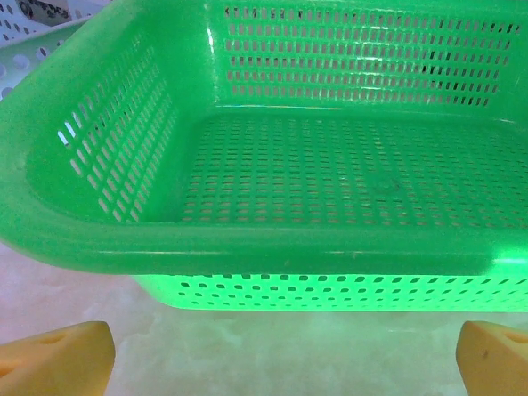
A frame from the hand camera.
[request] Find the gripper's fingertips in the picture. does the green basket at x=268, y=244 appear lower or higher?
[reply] higher
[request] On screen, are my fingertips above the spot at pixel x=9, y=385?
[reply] yes
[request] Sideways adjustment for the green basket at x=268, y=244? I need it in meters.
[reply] 0.005 metres left
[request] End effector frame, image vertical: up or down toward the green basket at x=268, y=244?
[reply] up
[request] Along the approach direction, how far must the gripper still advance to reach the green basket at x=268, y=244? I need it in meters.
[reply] approx. 0.014 metres
